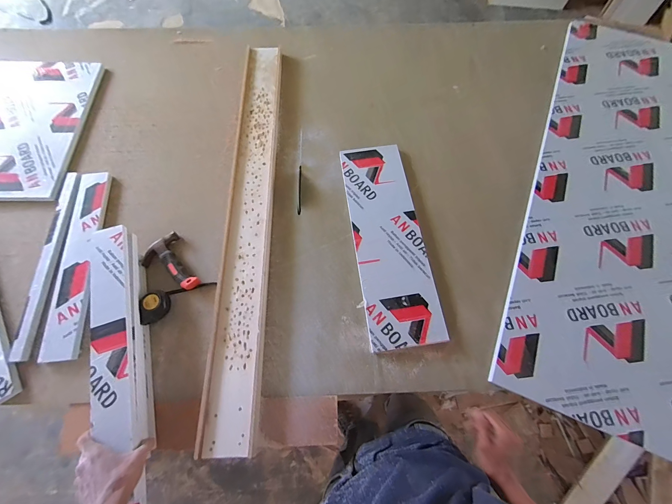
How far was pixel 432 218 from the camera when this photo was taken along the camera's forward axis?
75.7 cm

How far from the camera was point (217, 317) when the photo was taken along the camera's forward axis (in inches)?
25.74

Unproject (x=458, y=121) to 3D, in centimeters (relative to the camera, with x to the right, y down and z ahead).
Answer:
(36.1, -38.4, 84.9)

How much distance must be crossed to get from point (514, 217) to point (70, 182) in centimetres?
118.3

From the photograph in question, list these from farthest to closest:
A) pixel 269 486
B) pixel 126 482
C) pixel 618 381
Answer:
pixel 269 486
pixel 618 381
pixel 126 482

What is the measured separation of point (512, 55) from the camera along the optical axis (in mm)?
998

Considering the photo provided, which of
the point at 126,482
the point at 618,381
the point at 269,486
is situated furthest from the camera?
the point at 269,486

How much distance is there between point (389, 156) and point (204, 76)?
2.170 ft

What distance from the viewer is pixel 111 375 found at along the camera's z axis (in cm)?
56.5

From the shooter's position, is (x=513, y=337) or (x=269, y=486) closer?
(x=513, y=337)

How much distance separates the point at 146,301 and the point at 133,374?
0.495 ft

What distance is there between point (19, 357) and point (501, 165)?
1238 mm

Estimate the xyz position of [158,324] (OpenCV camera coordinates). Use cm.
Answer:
(-40.7, 16.7, 66.7)

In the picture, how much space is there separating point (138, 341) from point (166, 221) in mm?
314

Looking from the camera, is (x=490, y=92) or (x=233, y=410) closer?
(x=233, y=410)

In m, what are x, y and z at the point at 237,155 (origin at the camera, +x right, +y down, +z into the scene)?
(-0.277, -0.271, 0.815)

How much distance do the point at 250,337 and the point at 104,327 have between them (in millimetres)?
290

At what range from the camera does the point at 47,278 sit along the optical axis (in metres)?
0.69

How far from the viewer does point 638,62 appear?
936mm

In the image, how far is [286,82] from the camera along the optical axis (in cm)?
91.4

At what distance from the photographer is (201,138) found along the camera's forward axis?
0.85 metres

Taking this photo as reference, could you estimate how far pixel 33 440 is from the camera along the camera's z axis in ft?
4.35
